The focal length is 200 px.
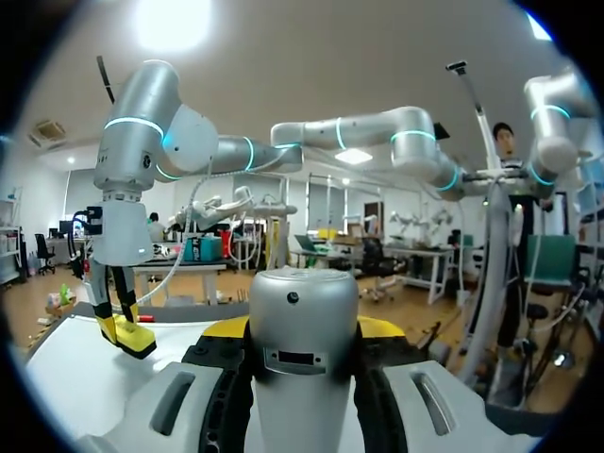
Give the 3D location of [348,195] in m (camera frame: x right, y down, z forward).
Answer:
(1.112, -1.004, 5.169)

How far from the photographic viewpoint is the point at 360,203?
5.252m

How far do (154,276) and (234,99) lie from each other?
3.382 m

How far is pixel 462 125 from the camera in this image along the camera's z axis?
6.341 feet

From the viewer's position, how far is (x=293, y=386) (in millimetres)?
66

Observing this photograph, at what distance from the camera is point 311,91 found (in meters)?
1.951

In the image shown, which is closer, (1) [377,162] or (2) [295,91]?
(2) [295,91]

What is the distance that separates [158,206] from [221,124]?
2593 mm

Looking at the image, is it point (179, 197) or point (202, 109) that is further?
point (179, 197)

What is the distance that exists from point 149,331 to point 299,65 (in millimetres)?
2272

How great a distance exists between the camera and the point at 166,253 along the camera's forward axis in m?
1.168

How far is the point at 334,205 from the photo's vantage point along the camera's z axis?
5015mm

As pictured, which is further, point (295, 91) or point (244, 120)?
point (244, 120)

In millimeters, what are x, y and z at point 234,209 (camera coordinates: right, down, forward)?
(-492, -168, 1296)

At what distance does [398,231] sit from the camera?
3.336 m

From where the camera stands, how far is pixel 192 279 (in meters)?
3.020

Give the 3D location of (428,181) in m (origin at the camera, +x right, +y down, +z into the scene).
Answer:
(0.359, -0.153, 0.496)

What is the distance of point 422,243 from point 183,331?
3.297 meters

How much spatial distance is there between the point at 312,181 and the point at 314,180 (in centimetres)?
5.4

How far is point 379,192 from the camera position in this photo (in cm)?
505.8

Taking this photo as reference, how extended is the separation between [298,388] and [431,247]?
3308mm

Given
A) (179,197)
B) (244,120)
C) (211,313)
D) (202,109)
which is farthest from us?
(179,197)

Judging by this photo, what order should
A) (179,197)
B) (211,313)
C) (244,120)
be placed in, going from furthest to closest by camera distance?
(179,197) > (244,120) > (211,313)
